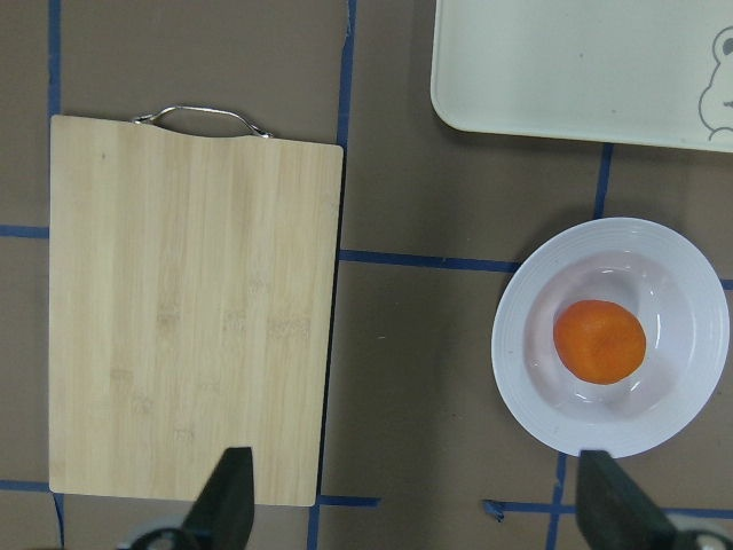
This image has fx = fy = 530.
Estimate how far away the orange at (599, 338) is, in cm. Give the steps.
Physical span ≈ 7.2 cm
Edges: (599, 300), (599, 383)
Span in pixels = 383 - 300 = 83 px
Distance = focal length · physical span / span in pixels = 530 · 7.2 / 83 = 46.0 cm
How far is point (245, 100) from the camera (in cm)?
46.5
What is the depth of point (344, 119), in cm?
47.1
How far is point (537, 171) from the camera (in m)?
0.487
